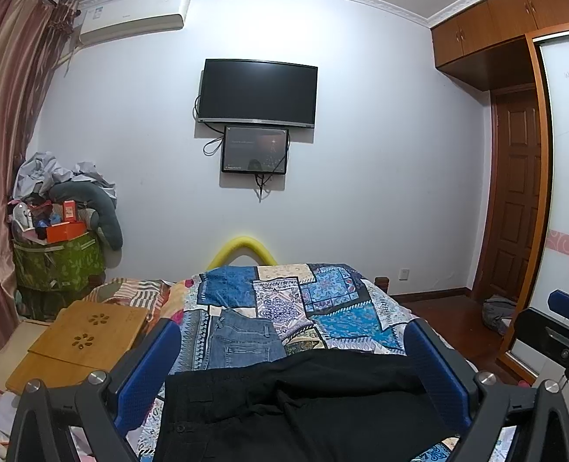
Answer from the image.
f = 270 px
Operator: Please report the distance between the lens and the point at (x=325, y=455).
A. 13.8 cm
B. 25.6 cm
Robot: B.
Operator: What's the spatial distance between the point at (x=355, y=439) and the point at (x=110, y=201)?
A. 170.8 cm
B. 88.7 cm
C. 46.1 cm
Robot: A.
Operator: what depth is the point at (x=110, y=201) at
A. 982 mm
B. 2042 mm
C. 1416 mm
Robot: C.
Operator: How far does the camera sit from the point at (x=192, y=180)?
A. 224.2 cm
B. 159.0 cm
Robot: B.
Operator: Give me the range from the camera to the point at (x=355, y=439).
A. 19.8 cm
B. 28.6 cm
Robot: B.
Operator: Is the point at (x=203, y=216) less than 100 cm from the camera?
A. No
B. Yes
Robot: A.
